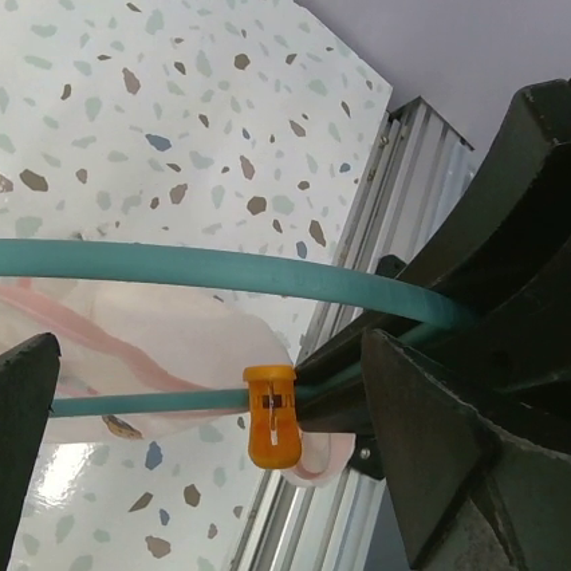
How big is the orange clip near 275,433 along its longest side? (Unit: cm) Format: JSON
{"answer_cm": 3}
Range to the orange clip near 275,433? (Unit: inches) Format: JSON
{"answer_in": 6}
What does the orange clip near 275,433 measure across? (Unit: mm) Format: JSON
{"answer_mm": 14}
